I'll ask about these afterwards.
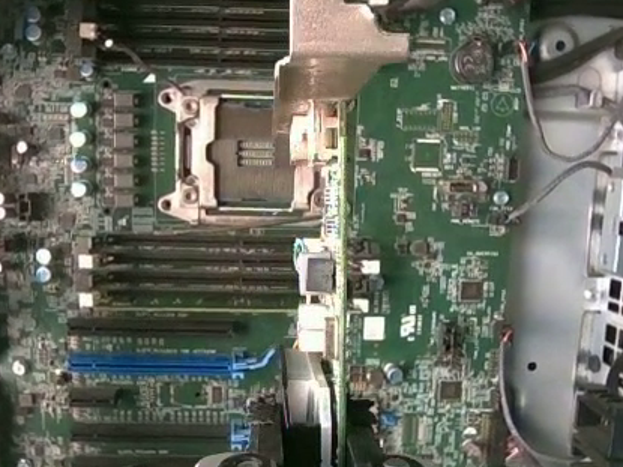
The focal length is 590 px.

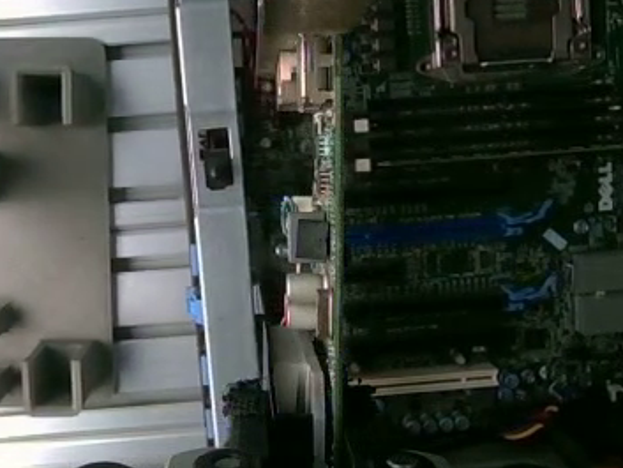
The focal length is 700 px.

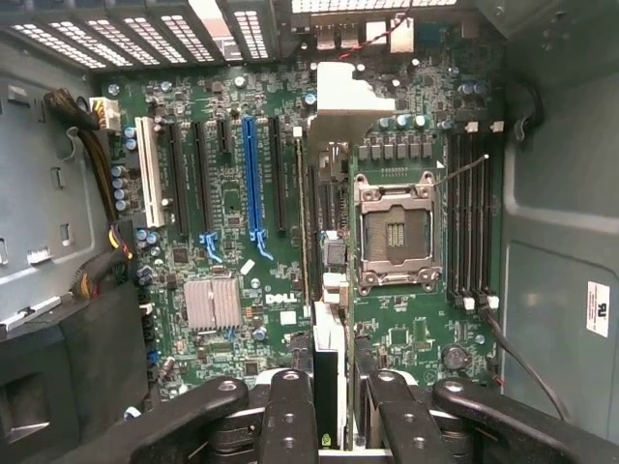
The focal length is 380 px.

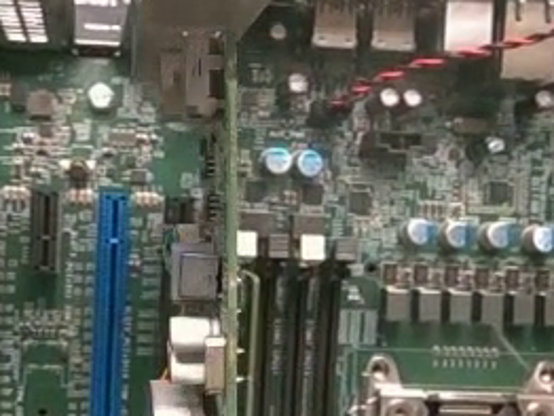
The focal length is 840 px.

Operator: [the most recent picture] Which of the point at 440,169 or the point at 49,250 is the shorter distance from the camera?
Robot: The point at 49,250
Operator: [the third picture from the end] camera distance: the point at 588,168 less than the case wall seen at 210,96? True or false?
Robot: False
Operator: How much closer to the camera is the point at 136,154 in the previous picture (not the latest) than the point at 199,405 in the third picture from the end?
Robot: 10.1 cm
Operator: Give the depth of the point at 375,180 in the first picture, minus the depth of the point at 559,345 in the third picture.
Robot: 6.4 cm
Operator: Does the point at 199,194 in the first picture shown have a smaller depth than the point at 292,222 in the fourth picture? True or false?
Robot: False
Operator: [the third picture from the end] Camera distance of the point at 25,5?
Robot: 36.9 cm
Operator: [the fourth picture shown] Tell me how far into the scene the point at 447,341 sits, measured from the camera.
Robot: 28.0 cm
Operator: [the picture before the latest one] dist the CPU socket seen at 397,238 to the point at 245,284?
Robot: 13.5 cm
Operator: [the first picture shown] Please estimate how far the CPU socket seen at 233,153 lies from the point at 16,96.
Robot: 11.8 cm
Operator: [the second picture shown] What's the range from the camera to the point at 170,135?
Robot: 38.4 cm
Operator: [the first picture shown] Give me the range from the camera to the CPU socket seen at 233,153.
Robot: 31.3 cm
